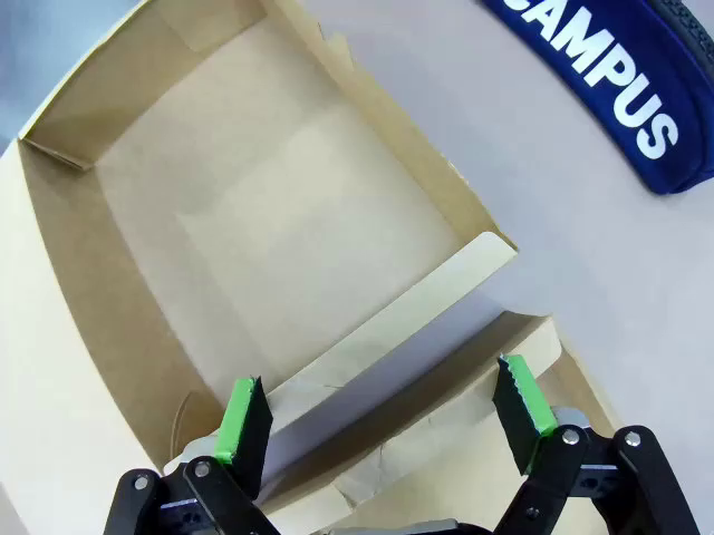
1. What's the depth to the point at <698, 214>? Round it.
22 centimeters
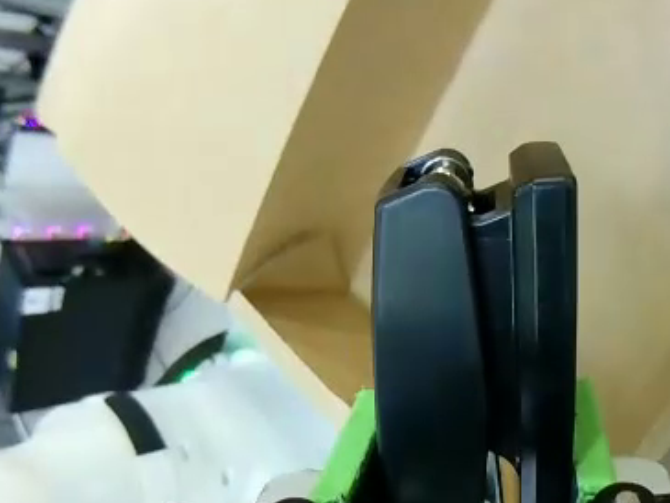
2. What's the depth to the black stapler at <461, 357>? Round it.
12 centimeters
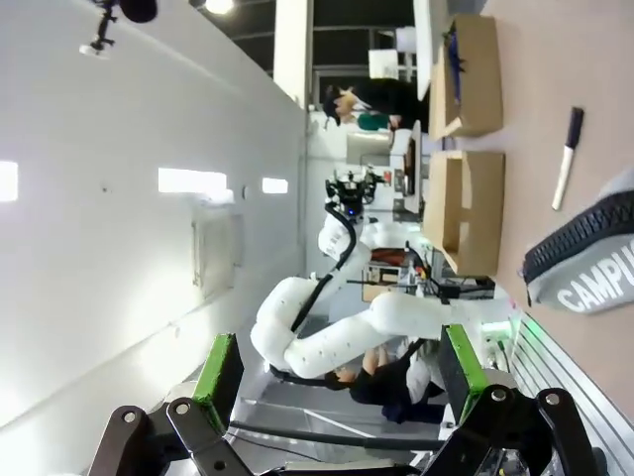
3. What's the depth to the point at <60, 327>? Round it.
154 centimeters
